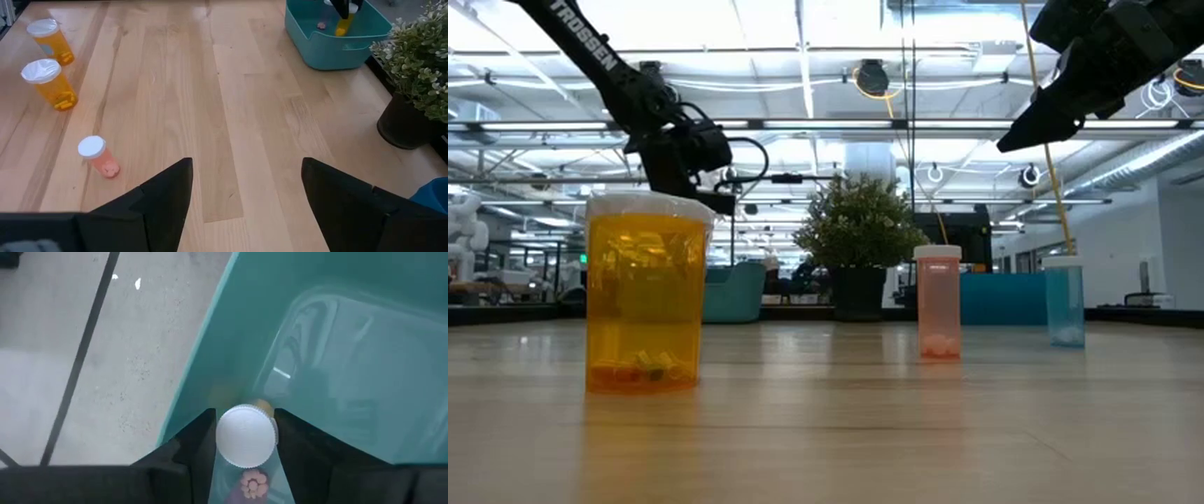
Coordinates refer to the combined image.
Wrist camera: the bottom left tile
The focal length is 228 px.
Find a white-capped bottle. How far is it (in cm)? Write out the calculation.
Pixel: (245, 435)
Endpoints: (218, 421), (272, 452)
Span in pixels = √((272 − 218)² + (452 − 421)²) = 62 px
Physical span ≈ 2.6 cm
Depth = focal length × physical span / span in pixels = 228 × 2.6 / 62 = 9.6 cm
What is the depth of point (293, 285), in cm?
14.4
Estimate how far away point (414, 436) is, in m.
0.133
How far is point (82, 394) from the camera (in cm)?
128.8
